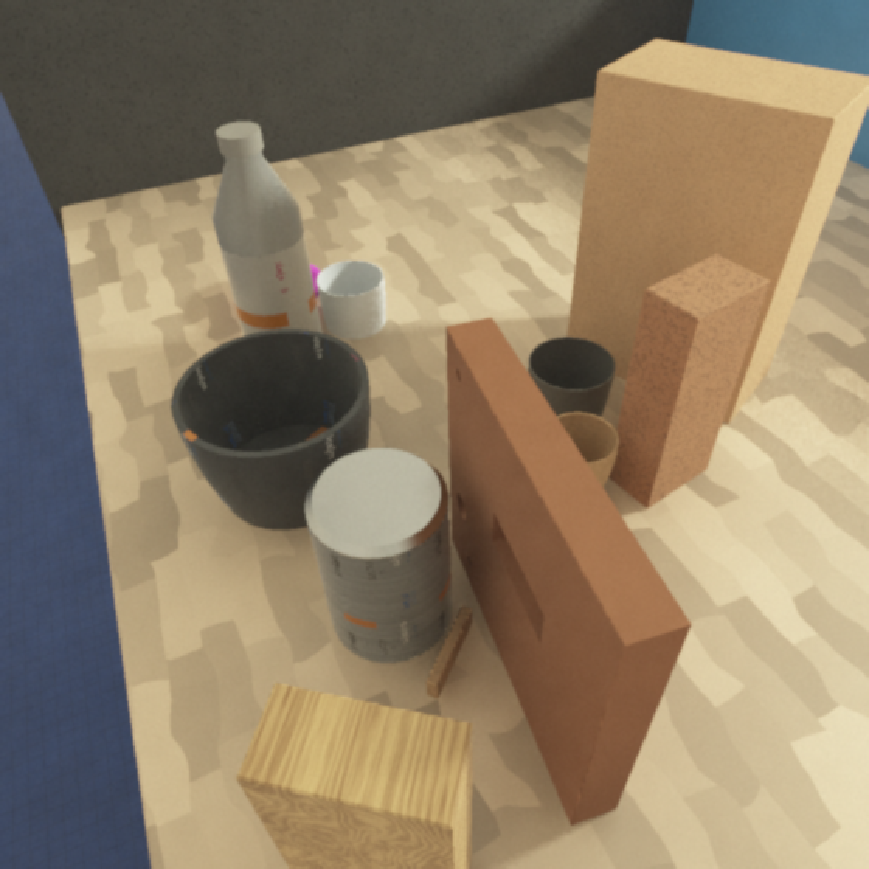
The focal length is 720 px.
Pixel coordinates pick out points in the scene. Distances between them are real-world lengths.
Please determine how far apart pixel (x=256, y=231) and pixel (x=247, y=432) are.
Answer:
approximately 147 mm
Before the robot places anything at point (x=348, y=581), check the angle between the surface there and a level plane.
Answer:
approximately 90°
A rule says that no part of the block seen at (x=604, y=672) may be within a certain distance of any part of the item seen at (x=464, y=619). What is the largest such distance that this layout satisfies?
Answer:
approximately 8 mm
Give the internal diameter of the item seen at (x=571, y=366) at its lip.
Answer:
approximately 60 mm
